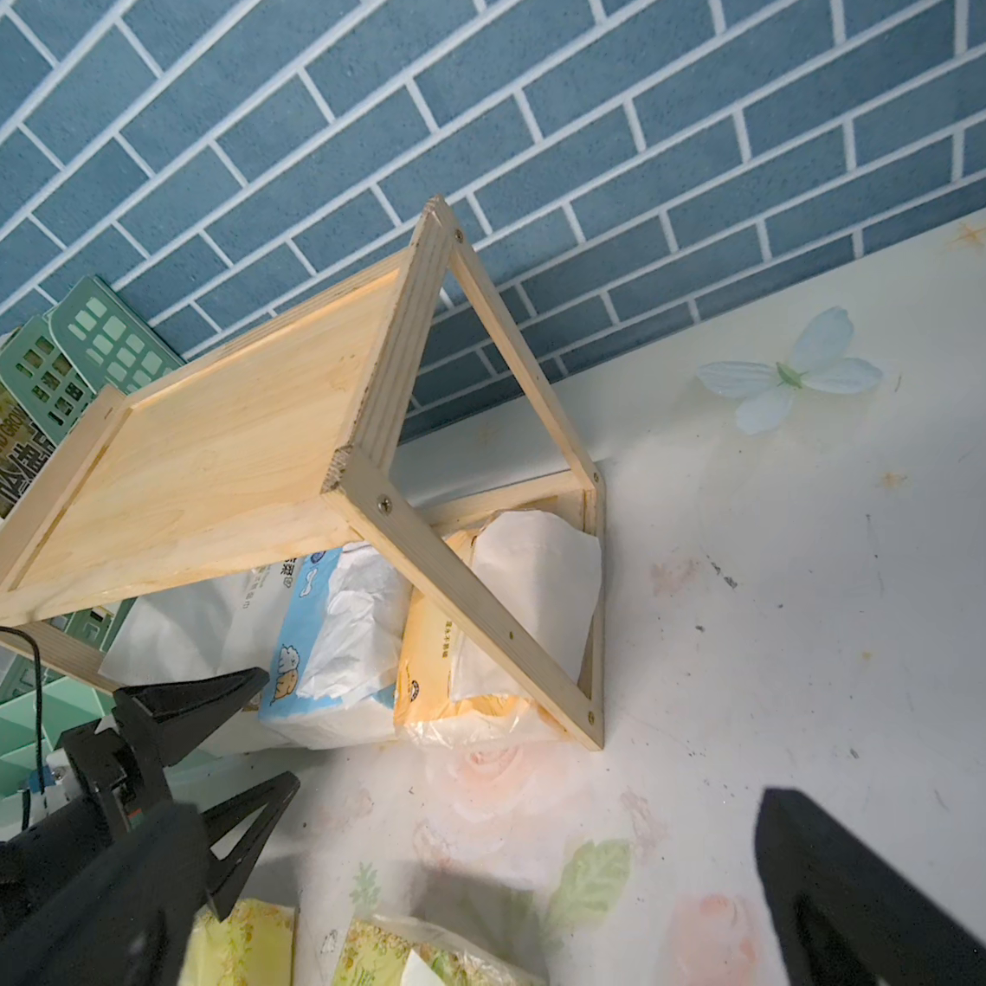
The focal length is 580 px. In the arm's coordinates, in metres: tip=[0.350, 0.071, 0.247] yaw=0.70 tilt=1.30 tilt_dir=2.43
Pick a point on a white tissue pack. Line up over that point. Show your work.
White tissue pack: at (181, 622)
Spot straight below the gripper: below the image
Offset right in the image: about -0.308 m
Offset up in the image: about 0.202 m
Image right, in the arm's axes = (cos(yaw), sin(yaw)) = (cos(0.70), sin(0.70)) = (0.765, 0.644)
Image up, in the arm's axes = (-sin(yaw), cos(yaw)) = (-0.644, 0.765)
Move = offset right * image right + offset up * image up = -0.308 * (0.765, 0.644) + 0.202 * (-0.644, 0.765) = (-0.366, -0.044) m
Target = tip + move = (0.350, 0.071) + (-0.366, -0.044) = (-0.016, 0.027) m
Distance to move = sqrt((-0.366)^2 + (-0.044)^2) = 0.369 m
Already lined up (within 0.02 m)? 0.369 >= 0.02, so no
